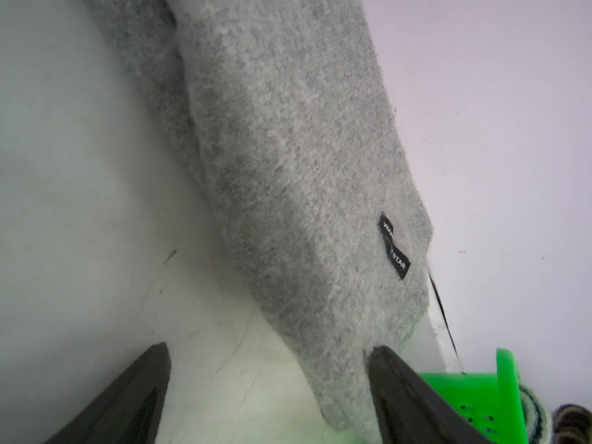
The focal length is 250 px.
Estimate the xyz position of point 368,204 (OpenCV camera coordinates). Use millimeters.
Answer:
(45, -11, 162)

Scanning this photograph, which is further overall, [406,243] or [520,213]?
[520,213]

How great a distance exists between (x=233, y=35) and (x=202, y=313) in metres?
0.10

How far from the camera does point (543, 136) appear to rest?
0.29 m

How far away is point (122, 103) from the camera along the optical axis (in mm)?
89

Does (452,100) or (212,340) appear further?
(452,100)

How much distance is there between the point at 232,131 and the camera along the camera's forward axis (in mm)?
84

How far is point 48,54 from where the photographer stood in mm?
73

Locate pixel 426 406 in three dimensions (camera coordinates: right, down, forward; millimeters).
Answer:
(35, 47, 72)

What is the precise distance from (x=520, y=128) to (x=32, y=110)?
0.40 meters

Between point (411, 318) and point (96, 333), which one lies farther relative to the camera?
point (411, 318)

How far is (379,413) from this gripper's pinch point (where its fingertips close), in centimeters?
4.3

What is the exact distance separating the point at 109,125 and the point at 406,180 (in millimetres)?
219

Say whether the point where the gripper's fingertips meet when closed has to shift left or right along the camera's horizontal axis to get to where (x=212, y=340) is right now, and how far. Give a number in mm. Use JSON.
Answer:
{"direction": "left", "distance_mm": 29}

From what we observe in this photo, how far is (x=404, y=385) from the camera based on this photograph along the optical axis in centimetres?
8.2

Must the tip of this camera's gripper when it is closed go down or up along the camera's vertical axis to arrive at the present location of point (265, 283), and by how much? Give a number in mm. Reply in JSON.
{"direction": "up", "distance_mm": 25}

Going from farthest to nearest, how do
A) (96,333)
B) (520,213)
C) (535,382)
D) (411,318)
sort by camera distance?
(535,382) > (520,213) > (411,318) > (96,333)

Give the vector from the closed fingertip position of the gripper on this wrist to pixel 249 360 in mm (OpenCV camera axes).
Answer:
(-15, 16, 29)

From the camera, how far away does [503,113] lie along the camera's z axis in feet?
0.95

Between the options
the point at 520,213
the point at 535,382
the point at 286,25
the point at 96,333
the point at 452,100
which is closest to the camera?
the point at 96,333

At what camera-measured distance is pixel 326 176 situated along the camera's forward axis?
123mm

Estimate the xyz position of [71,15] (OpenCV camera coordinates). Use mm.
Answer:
(-79, -68, 79)

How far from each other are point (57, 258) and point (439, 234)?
44.3 cm

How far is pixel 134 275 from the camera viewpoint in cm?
8.7

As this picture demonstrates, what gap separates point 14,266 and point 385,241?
0.18 metres

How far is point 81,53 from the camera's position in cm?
8.0
